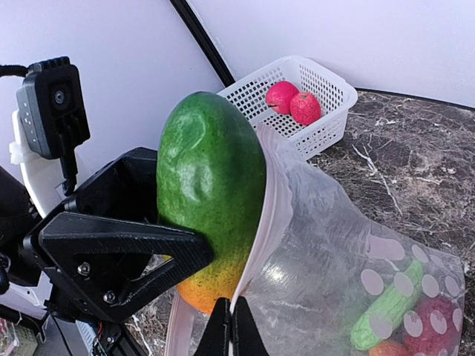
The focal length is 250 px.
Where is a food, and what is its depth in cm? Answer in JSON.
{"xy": [211, 161], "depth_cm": 9.8}
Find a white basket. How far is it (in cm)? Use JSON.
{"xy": [335, 94], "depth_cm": 42.8}
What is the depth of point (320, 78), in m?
0.459
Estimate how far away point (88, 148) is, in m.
0.582
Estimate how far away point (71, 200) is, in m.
0.122
